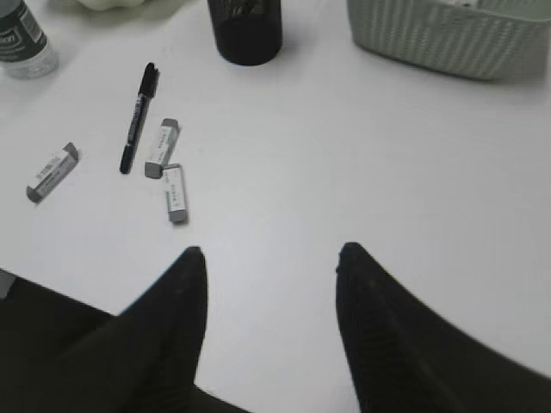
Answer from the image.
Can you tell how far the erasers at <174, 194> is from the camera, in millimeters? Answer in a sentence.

The erasers at <174, 194> sits 368mm from the camera.

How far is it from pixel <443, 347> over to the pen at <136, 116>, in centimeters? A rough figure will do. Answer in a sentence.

Taking depth into account, pixel <443, 347> and the pen at <136, 116> are 39cm apart.

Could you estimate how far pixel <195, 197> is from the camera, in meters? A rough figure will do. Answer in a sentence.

From where the picture was taken, pixel <195, 197> is about 0.38m away.

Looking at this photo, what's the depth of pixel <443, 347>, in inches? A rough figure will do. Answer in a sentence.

Pixel <443, 347> lies at roughly 3in from the camera.

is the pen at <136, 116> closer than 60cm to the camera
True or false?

true

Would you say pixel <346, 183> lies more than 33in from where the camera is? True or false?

false

